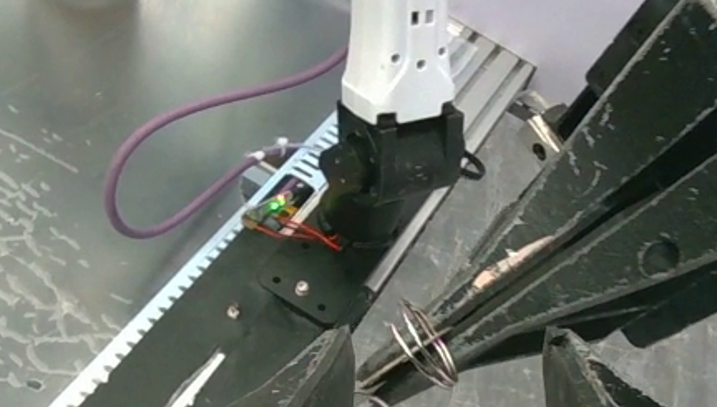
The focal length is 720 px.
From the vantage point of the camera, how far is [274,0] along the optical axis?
76.1 cm

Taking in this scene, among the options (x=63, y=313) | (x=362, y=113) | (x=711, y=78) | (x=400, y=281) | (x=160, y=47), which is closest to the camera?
(x=711, y=78)

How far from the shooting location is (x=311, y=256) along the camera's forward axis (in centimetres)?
56.9

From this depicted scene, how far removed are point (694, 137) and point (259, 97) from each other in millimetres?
553

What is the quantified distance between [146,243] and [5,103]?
0.557ft

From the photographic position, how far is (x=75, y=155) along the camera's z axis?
0.59m

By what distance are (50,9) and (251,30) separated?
172mm

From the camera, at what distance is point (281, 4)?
2.494 ft

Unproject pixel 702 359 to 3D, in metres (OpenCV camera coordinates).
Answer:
(0.304, 0.137, 0.590)

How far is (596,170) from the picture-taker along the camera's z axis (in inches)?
6.19

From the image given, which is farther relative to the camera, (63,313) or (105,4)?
(105,4)

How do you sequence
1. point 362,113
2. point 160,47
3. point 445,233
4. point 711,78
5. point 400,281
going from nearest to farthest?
point 711,78 < point 362,113 < point 400,281 < point 445,233 < point 160,47

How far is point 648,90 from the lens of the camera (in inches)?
5.80

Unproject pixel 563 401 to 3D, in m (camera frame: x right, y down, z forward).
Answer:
(0.036, 0.034, 0.119)

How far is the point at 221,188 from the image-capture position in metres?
0.60

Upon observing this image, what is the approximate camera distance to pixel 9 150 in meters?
0.58

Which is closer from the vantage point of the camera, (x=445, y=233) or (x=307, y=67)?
(x=445, y=233)

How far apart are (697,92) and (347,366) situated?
8.9cm

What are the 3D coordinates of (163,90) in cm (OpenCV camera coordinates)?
(-16.4, -9.5, 65.6)

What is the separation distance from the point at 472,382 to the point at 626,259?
1.321ft

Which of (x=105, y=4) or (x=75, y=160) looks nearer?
(x=75, y=160)

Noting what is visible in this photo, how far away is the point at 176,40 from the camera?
27.39 inches

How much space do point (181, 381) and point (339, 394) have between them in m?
0.40
